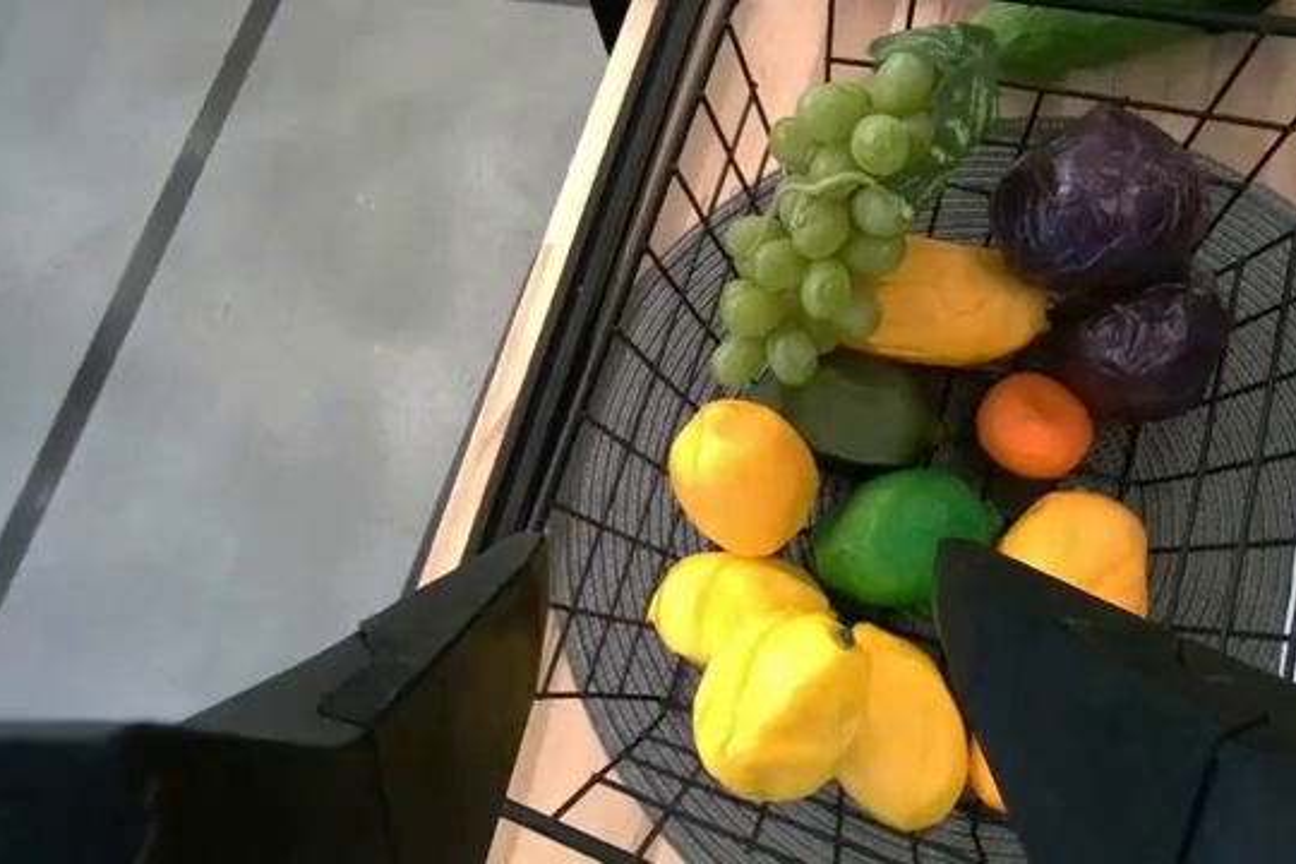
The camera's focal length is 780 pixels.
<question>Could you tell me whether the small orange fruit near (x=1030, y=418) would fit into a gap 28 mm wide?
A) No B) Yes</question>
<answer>A) No</answer>
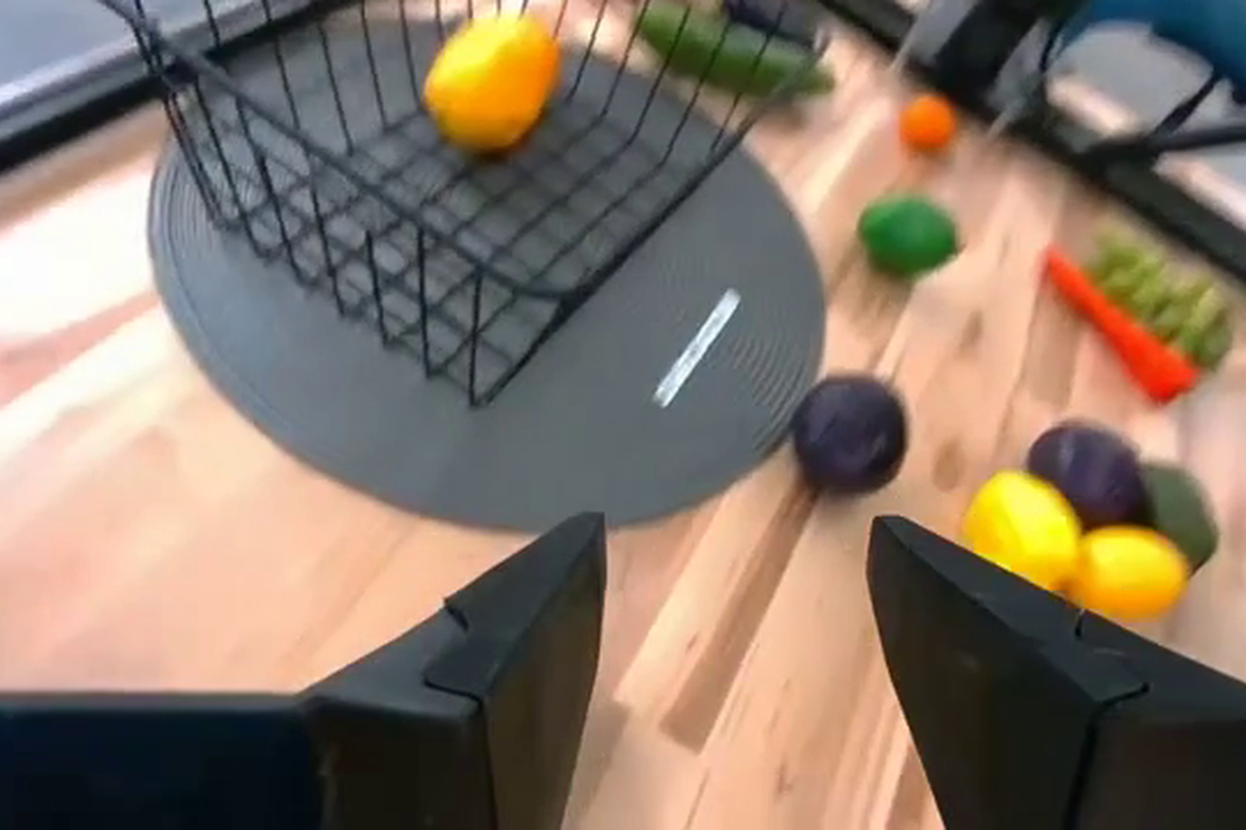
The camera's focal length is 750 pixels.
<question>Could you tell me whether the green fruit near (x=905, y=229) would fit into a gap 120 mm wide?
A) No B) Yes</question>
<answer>B) Yes</answer>
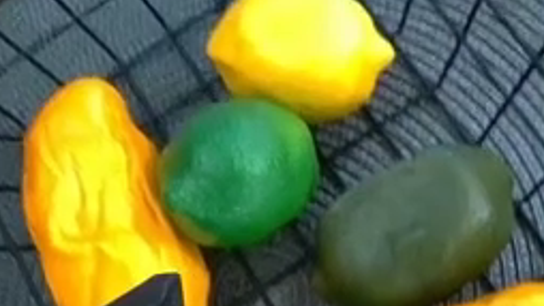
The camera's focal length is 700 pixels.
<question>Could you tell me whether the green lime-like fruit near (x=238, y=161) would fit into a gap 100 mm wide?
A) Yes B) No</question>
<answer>A) Yes</answer>
